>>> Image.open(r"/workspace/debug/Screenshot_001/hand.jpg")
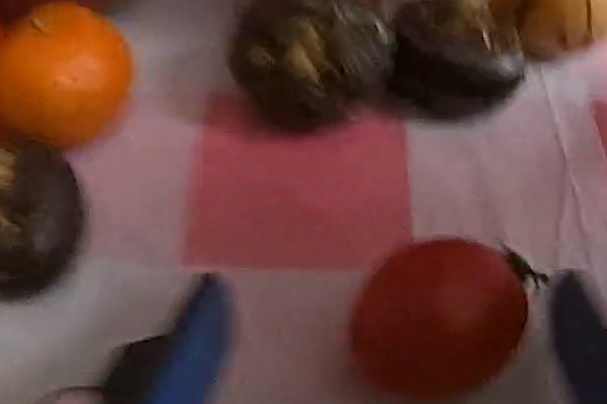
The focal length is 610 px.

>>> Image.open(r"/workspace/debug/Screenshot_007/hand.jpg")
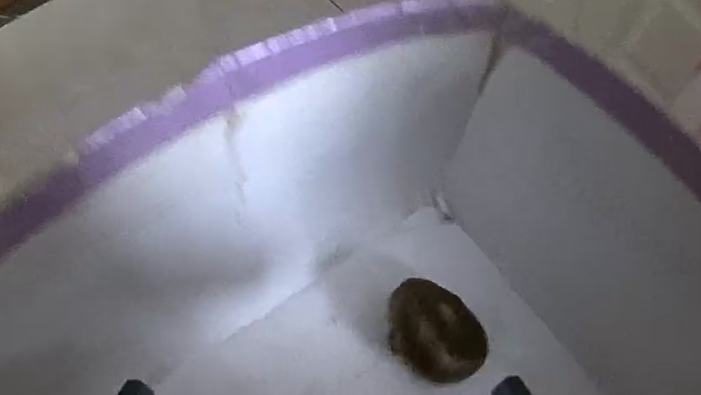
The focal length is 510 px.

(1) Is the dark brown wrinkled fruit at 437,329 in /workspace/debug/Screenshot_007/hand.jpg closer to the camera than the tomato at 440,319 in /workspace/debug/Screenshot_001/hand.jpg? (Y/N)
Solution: N
